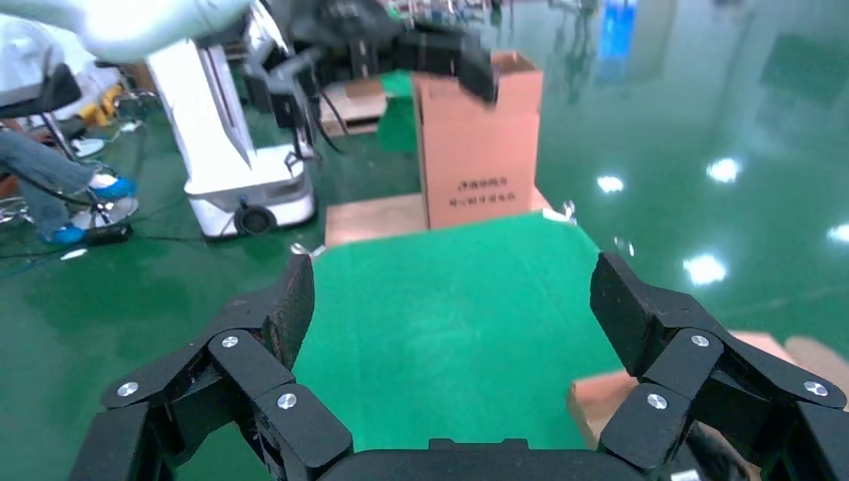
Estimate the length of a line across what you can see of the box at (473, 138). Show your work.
True span: about 35.8 cm
Edges: (418, 145), (537, 132)
Span in the image = sqrt((537 - 418)^2 + (145 - 132)^2) = 120 px
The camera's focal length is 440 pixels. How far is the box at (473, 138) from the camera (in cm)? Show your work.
Depth = focal length * true span / span in the image = 440 * 35.8 / 120 = 131.3 cm
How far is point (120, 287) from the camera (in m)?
1.907
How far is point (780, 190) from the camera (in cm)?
195.3
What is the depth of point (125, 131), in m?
3.276
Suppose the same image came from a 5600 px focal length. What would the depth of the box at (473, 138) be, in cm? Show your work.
Depth = focal length * true span / span in the image = 5600 * 35.8 / 120 = 1670.7 cm
